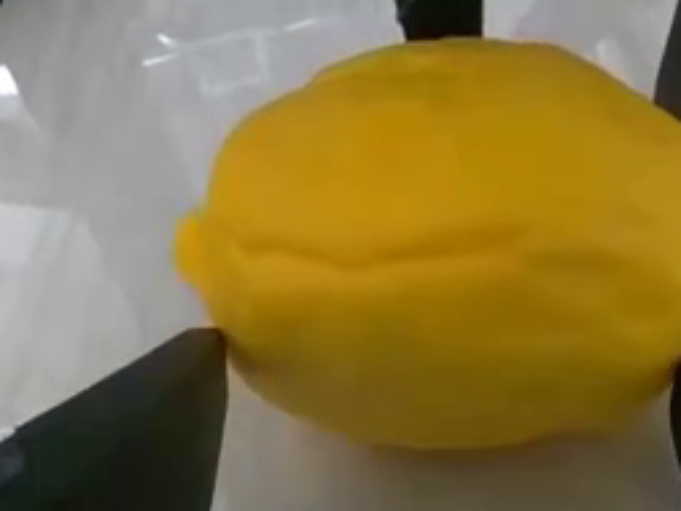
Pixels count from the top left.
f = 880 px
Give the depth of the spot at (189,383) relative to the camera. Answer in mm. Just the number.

89

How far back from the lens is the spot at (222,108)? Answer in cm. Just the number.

18.4

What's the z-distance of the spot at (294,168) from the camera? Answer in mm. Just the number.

91

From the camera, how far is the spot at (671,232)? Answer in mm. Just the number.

84

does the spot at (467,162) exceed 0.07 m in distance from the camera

Yep

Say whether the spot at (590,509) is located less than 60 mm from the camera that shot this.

Nope

